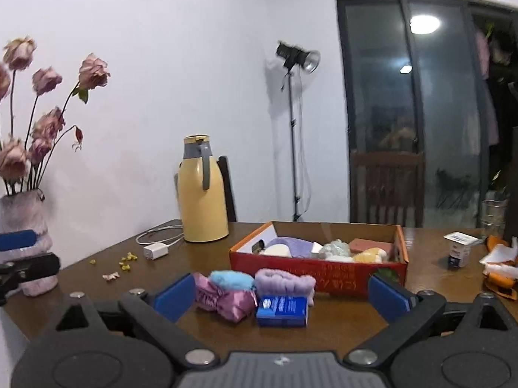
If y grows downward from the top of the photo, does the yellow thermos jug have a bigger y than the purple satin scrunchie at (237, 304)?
no
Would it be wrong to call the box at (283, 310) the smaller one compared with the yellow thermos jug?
no
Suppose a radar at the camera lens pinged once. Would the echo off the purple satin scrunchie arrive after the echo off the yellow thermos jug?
no
